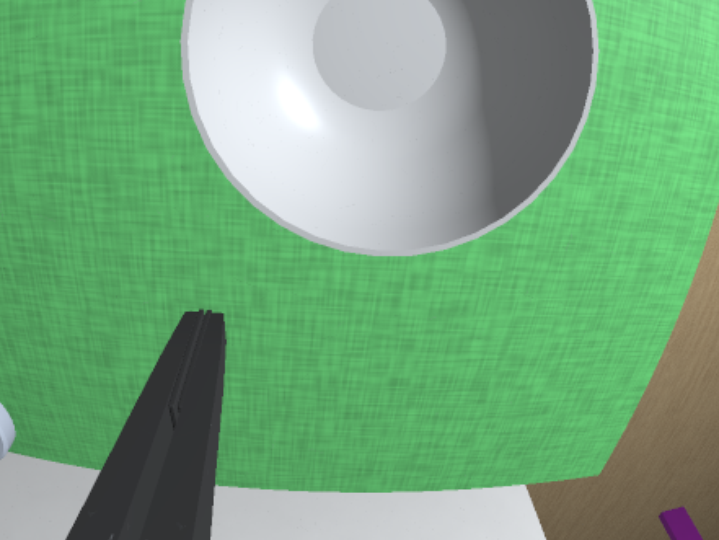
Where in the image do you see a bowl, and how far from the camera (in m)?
[388, 49], 0.254 m

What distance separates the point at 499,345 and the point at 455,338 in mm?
35

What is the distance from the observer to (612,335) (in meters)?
0.37

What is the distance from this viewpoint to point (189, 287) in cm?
31.4

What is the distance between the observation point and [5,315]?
313 mm

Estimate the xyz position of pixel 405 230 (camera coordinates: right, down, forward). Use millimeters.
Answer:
(22, -19, 245)

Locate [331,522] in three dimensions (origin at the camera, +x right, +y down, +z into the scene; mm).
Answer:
(-28, 297, 558)

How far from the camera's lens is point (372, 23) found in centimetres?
24.6

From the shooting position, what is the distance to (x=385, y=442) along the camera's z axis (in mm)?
394

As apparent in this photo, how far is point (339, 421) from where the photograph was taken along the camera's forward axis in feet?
1.24

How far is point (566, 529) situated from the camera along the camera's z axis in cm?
205.0

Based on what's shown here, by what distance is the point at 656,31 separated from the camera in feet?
0.86
